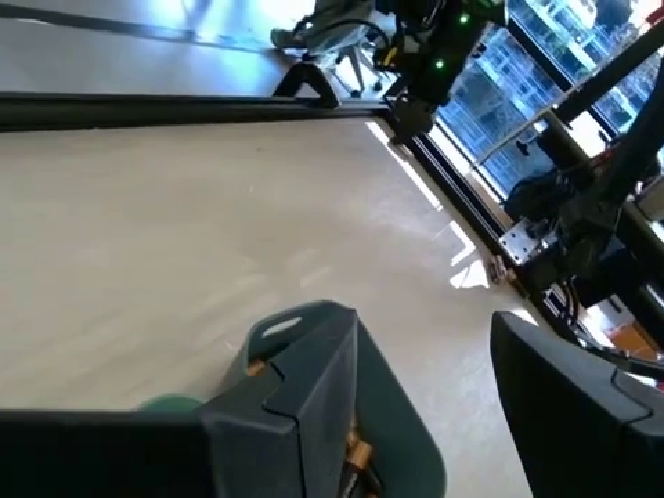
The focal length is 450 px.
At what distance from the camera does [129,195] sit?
0.355 meters

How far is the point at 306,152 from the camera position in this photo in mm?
536

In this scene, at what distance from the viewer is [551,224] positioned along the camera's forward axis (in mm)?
848

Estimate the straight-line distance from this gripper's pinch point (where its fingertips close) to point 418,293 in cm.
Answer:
40.2

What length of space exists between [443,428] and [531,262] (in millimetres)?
357

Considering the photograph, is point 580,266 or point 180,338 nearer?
point 180,338

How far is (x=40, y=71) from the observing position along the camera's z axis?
1476 millimetres

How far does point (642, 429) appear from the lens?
0.050 meters

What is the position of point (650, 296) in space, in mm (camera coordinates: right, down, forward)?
(652, 98, 856)

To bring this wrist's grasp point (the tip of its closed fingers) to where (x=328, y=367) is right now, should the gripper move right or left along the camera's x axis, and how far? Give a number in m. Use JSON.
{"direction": "left", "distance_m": 0.020}

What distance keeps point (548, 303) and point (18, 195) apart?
2.110ft

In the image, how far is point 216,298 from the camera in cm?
34.6

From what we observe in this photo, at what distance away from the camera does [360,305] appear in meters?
0.434

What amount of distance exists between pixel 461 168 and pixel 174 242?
559 millimetres

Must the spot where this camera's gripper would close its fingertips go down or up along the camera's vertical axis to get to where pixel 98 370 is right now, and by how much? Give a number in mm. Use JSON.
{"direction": "down", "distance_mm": 50}

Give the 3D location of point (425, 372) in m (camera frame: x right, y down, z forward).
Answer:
(0.092, 0.121, 0.431)

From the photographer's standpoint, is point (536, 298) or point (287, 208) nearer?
point (287, 208)

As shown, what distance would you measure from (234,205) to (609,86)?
86.7 cm

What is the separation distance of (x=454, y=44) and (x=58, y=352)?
1.639 feet

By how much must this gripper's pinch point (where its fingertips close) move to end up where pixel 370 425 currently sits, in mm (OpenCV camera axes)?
(9, 109, 218)

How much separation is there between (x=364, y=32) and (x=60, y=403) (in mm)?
2467

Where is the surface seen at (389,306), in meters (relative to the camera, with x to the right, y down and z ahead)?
(0.060, 0.059, 0.458)

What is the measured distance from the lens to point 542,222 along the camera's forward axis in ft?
2.725

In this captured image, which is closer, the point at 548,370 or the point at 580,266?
the point at 548,370

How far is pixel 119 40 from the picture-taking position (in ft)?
5.847

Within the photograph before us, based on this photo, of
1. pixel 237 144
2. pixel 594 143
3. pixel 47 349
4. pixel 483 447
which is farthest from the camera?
pixel 594 143

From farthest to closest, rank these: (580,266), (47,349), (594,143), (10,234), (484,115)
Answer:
1. (484,115)
2. (594,143)
3. (580,266)
4. (10,234)
5. (47,349)
